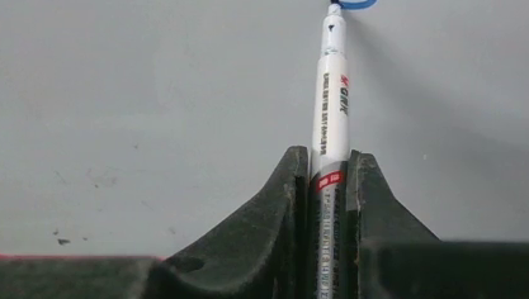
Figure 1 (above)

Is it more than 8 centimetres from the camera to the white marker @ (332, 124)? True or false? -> true
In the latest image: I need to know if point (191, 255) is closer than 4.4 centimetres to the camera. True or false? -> false
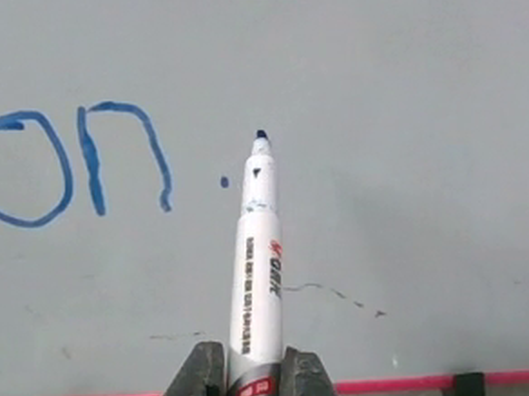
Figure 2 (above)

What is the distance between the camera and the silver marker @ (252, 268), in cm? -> Close to 15.6 centimetres.
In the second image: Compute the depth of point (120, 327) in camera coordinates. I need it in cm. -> About 30.3 centimetres from the camera.
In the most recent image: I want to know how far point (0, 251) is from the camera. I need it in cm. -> It's 28.6 centimetres away.
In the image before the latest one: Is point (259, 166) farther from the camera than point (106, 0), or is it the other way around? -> Point (259, 166) sits farther back.
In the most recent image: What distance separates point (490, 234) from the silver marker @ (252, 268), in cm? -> I get 15.8 centimetres.
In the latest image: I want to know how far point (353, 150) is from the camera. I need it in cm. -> It's about 27.1 centimetres away.
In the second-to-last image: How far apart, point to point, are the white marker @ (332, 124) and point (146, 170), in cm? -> 13.6 centimetres
